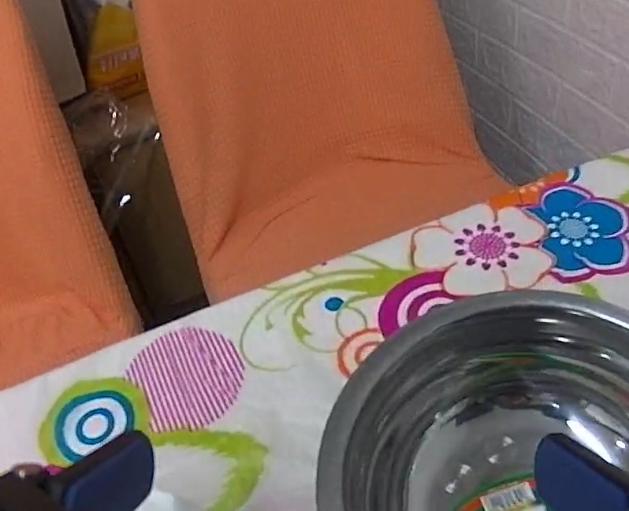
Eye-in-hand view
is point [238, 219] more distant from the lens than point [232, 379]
Yep.
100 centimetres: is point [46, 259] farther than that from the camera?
Nope.
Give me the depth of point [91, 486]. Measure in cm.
10.4 centimetres.
